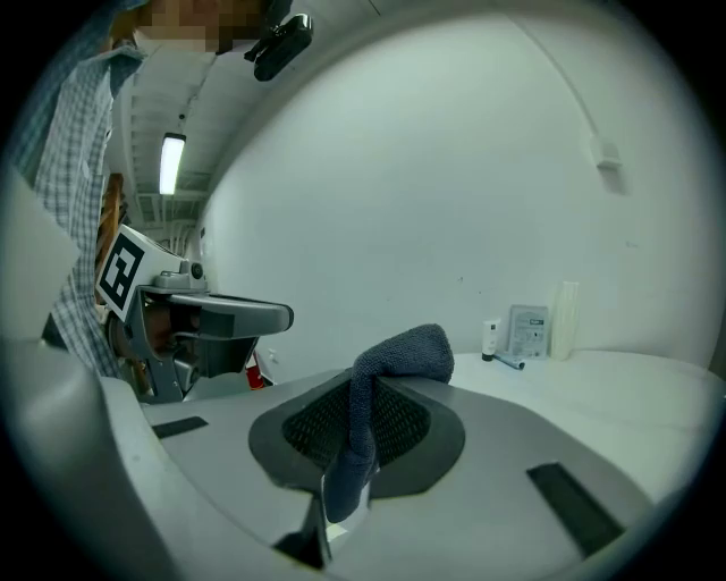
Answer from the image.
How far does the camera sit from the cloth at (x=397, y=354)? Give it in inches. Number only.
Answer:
3.8
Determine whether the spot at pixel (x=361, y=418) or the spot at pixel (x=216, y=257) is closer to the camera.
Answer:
spot at pixel (x=361, y=418)
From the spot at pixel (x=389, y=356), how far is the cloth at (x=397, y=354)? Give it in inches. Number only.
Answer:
0.2
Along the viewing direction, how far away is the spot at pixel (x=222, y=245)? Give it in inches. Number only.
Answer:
57.1
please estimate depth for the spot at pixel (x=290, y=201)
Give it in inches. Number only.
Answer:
31.1
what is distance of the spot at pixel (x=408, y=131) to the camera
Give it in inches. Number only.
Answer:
17.7
